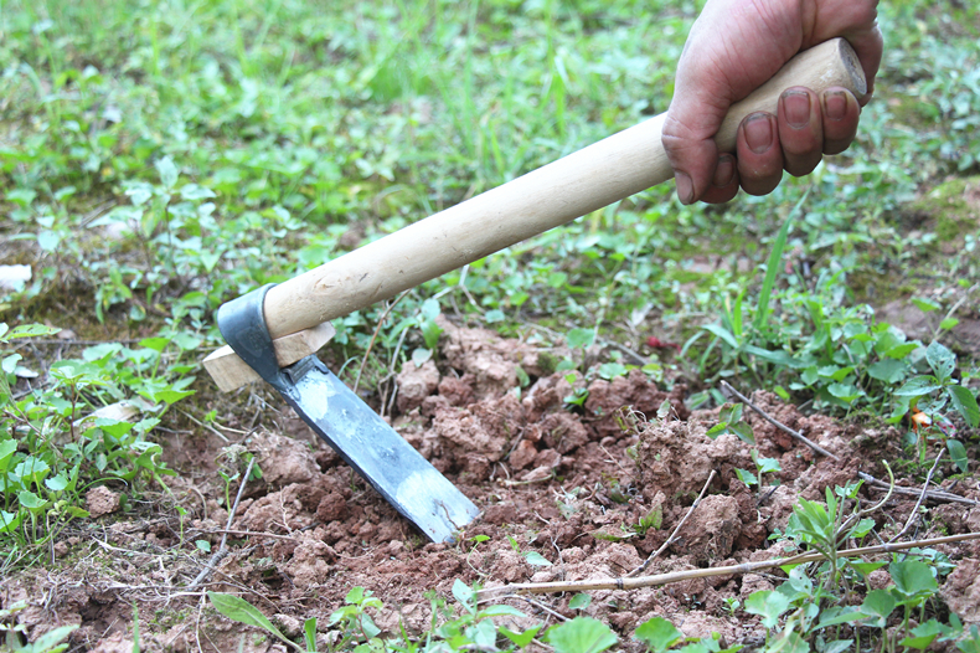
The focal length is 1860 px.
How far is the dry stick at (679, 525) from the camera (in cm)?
94.9
